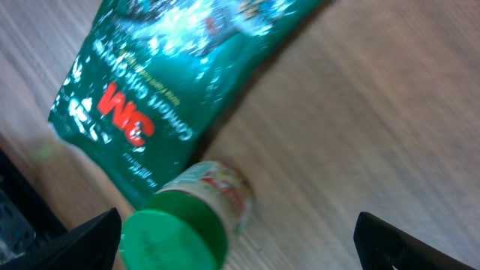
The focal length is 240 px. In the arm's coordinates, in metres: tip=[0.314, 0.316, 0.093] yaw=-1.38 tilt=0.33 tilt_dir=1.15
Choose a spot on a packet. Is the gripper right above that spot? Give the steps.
Packet: at (172, 52)
Spot straight below the gripper: (273, 148)
Error right in the picture ≈ -0.075 m
Error up in the picture ≈ 0.071 m
Picture right, in the arm's axes = (cos(yaw), sin(yaw)) = (cos(-1.38), sin(-1.38)) = (0.190, -0.982)
Picture up, in the arm's axes = (-sin(yaw), cos(yaw)) = (0.982, 0.190)
Move = error right * picture right + error up * picture up = -0.075 * (0.190, -0.982) + 0.071 * (0.982, 0.190) = (0.055, 0.087) m
Goal = tip + move = (0.314, 0.316) + (0.055, 0.087) = (0.369, 0.403) m
Distance to move = sqrt(0.055^2 + 0.087^2) = 0.103 m
Lined up (within 0.02 m)? 0.103 >= 0.02, so no
